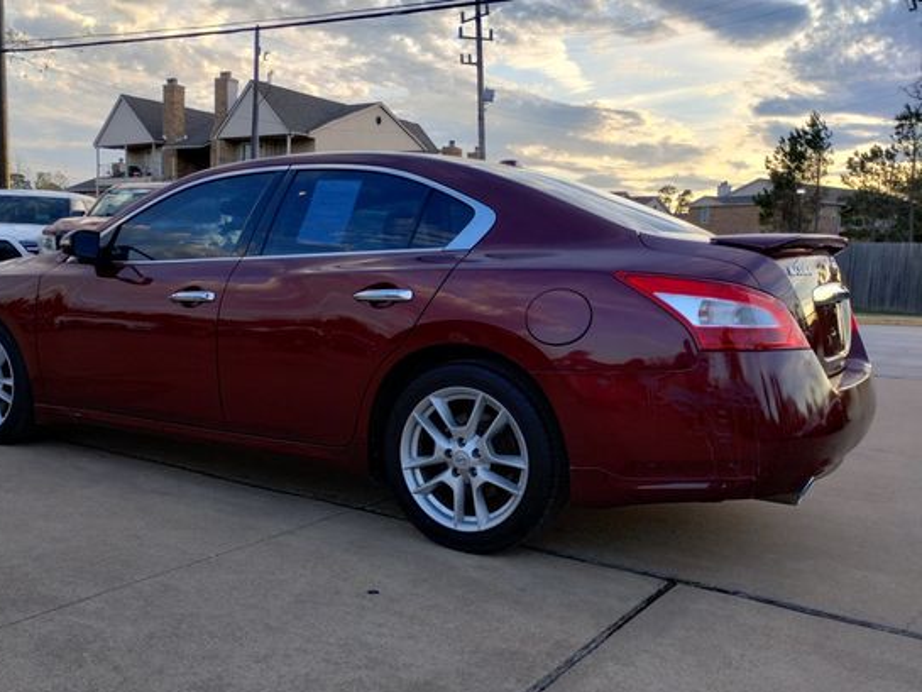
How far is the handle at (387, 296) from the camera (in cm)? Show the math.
Opposite edges: (353, 297), (413, 295)
Real span ≈ 20.9 cm
Span in pixels = √((413 − 353)² + (297 − 295)²) = 60 px
Focal length ≈ 880 px
Distance = focal length × real span / span in pixels = 880 × 20.9 / 60 = 306.5 cm
